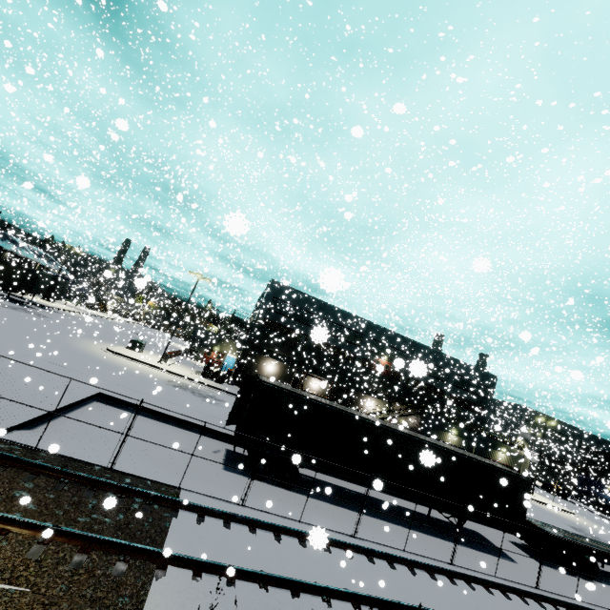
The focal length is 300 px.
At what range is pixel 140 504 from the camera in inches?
307

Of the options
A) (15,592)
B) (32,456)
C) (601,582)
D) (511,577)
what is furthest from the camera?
(601,582)

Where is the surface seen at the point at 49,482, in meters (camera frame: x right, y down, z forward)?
(-6.17, 4.28, 7.35)

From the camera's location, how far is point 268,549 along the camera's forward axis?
7.96 m

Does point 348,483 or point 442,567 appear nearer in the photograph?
point 442,567

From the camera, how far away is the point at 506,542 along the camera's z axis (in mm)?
17766

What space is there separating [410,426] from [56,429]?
39.6 metres

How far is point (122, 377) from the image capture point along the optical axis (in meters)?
20.9

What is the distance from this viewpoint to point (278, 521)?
9.58 meters

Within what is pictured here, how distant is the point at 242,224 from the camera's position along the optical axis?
1.84 metres

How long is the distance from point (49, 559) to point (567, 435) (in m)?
99.8

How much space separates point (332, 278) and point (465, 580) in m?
13.7

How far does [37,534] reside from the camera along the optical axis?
5730mm

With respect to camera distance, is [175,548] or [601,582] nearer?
[175,548]

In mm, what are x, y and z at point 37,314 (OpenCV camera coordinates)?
(-30461, 1032, 34750)

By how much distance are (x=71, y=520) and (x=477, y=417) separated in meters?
56.1

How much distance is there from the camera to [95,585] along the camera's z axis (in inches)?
209

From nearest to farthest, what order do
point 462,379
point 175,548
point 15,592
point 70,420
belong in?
point 15,592 < point 175,548 < point 70,420 < point 462,379

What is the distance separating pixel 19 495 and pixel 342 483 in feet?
47.9

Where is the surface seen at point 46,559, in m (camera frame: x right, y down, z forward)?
(-4.57, 4.51, 5.39)

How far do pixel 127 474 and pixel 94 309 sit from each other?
79.4 meters

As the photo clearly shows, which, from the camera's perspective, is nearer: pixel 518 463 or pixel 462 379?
pixel 518 463

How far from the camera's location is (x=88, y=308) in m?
72.4
